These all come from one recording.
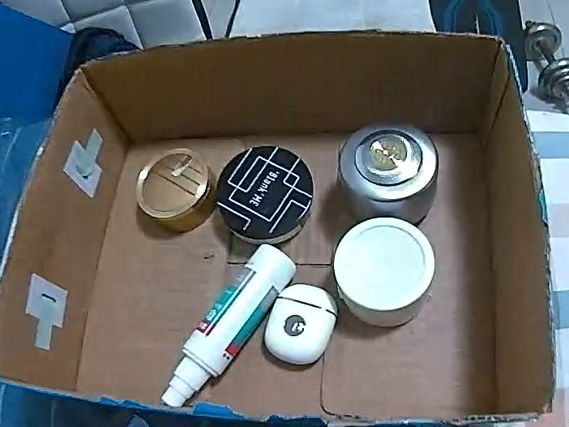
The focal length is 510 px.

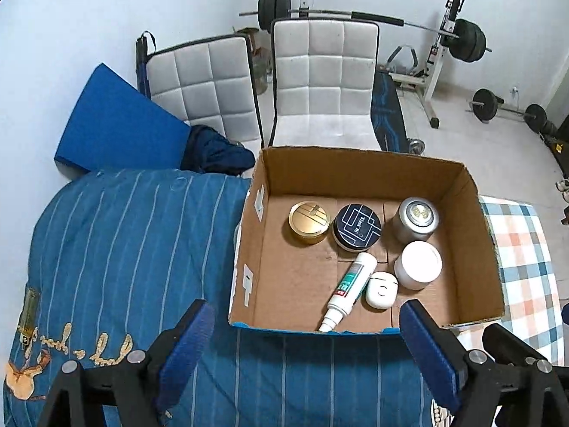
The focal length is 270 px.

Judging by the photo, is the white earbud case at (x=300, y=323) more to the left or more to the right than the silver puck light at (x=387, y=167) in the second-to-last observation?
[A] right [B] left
B
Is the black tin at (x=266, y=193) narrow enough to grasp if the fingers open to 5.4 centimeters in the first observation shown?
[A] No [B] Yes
A
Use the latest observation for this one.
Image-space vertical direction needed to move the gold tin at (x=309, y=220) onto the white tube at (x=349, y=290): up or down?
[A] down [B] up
A
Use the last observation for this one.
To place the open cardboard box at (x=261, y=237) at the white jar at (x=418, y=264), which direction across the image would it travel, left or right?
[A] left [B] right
B
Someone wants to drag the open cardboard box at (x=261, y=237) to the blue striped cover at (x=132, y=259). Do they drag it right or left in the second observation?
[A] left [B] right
A
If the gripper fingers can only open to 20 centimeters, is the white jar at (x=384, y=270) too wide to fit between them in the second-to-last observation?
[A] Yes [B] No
B
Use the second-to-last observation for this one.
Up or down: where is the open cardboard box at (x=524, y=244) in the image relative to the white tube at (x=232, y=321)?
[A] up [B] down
A
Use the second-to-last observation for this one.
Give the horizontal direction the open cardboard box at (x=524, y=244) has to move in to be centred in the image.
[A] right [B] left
B
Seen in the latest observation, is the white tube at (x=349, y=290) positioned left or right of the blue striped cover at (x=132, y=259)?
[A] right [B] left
A
